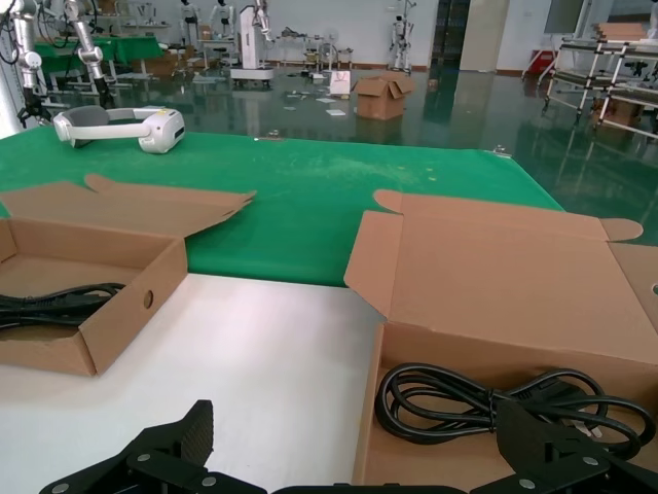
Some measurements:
### What's the distance from my viewpoint to the spot at (295, 456)?
about 29.3 centimeters

### What's the distance from my viewpoint to the spot at (521, 198)?
about 70.7 centimeters

### What's the distance from my viewpoint to the spot at (536, 281)?
about 38.5 centimeters

### What's the distance from my viewpoint to the spot at (628, 153)?
about 341.8 centimeters

### What's the distance from my viewpoint to the spot at (131, 19)?
about 532.3 centimeters

